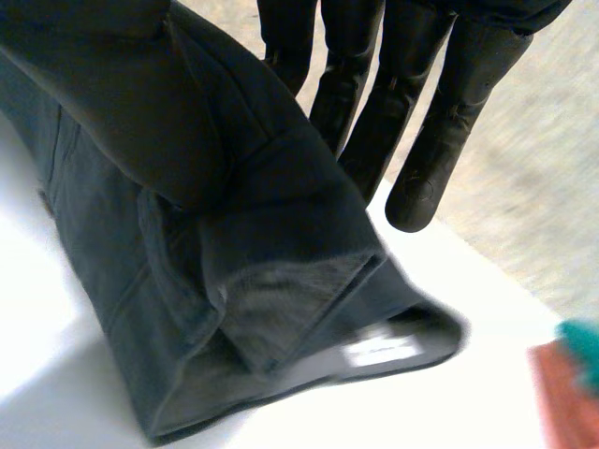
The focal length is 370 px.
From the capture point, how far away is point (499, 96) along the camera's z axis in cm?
61.8

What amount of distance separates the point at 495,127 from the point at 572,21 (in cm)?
17.8

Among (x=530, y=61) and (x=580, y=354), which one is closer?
(x=580, y=354)

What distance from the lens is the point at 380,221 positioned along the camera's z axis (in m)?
0.521

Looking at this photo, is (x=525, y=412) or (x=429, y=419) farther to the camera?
(x=525, y=412)

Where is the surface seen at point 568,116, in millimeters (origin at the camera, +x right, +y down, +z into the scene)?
(438, -169, 587)

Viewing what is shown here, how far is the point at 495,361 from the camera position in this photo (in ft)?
1.268

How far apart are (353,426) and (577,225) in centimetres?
60.9

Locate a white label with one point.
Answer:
(379, 351)

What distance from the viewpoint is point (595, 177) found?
0.592 m

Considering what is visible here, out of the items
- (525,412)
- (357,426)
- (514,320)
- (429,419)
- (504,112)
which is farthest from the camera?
(504,112)

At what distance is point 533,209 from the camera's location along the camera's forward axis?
2.096 feet

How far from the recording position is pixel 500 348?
1.374 ft

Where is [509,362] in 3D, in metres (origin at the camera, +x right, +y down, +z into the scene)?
(0.236, 0.156, 0.404)

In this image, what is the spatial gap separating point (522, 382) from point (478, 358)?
0.212ft

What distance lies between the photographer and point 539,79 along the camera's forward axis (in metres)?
0.590

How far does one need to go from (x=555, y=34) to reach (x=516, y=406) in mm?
555

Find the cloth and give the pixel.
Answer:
(188, 282)

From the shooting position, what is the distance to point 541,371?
39.9 cm
